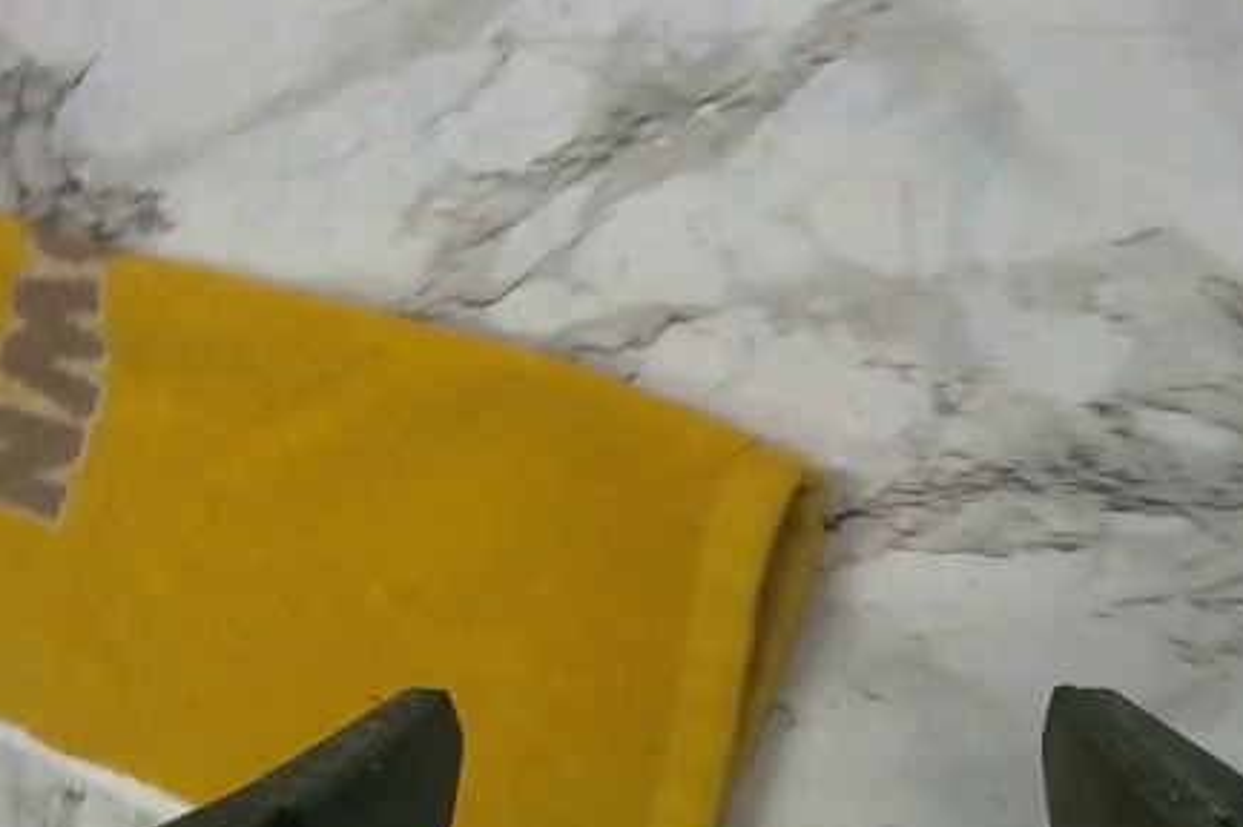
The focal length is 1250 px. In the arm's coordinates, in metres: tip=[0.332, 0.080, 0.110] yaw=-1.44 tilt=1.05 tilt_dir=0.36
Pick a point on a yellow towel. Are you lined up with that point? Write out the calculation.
Yellow towel: at (153, 498)
Where the gripper would land if lowered straight down: (951, 710)
Error right in the image ≈ -0.197 m
Error up in the image ≈ 0.054 m
Image right, in the arm's axes = (cos(yaw), sin(yaw)) = (cos(-1.44), sin(-1.44)) = (0.130, -0.991)
Image up, in the arm's axes = (-sin(yaw), cos(yaw)) = (0.991, 0.130)
Move = error right × image right + error up × image up = -0.197 × (0.130, -0.991) + 0.054 × (0.991, 0.130) = (0.028, 0.202) m
Target = tip + move = (0.332, 0.080) + (0.028, 0.202) = (0.360, 0.282) m
Length of the move = √(0.028² + 0.202²) = 0.204 m
Lined up (within 0.02 m)? 0.204 ≥ 0.02, so no
